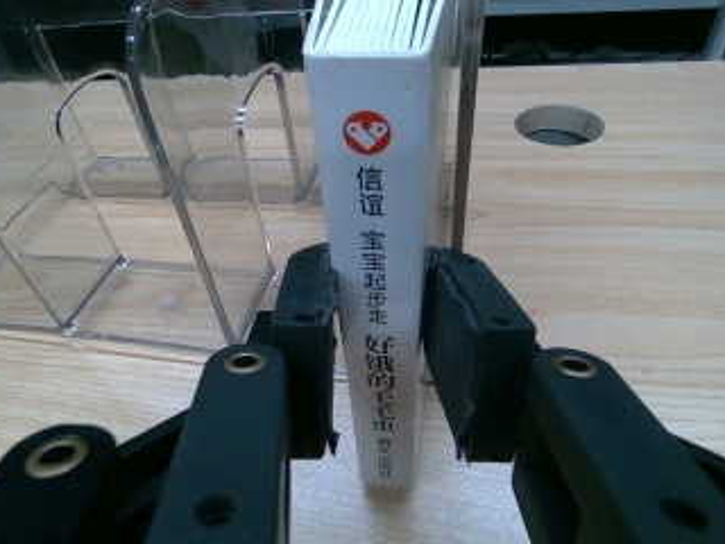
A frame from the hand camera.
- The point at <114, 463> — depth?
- It's 2.3 in away.
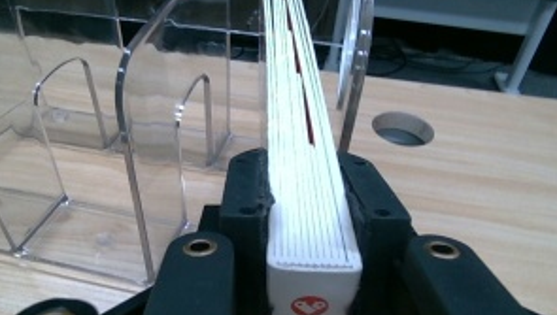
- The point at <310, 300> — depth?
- It's 3.1 in away.
